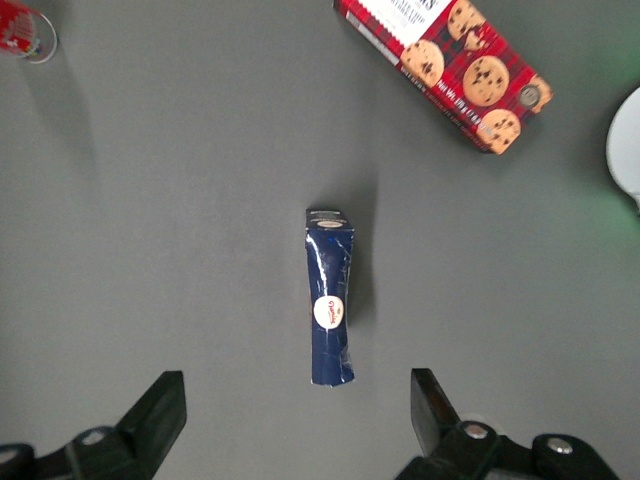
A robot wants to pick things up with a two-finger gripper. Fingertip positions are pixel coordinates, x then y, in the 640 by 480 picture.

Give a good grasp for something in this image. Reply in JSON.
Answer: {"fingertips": [[300, 299], [357, 298]]}

